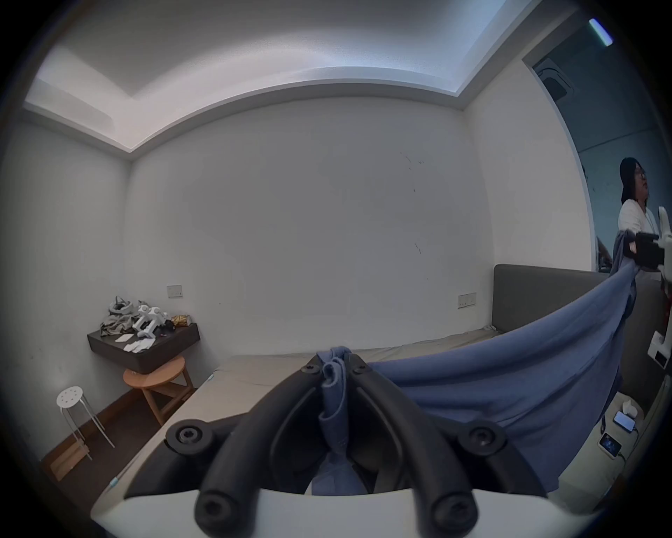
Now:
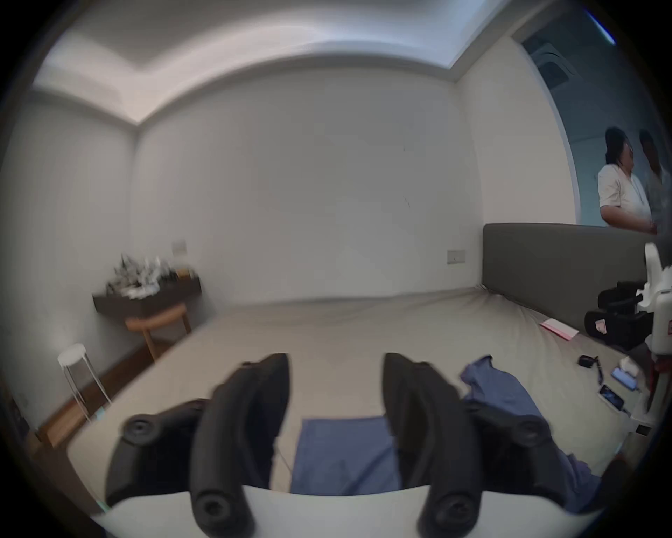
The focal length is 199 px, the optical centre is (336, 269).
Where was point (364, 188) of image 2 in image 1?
[372, 234]
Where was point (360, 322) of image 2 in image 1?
hidden
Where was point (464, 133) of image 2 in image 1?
[474, 165]
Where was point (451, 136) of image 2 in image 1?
[462, 170]
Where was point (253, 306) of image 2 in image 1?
[255, 358]
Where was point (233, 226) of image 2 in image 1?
[231, 274]
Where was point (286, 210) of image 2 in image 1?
[288, 258]
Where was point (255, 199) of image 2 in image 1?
[254, 245]
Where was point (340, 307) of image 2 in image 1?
hidden
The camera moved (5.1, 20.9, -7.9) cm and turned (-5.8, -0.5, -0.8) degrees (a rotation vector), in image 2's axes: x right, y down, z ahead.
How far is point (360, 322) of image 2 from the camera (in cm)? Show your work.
Match in image 1: hidden, so can't triangulate
Estimated depth ≈ 102.2 cm
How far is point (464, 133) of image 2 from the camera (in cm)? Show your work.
Match in image 1: (474, 165)
Lens distortion: too large to triangulate
Estimated depth ≈ 116.1 cm
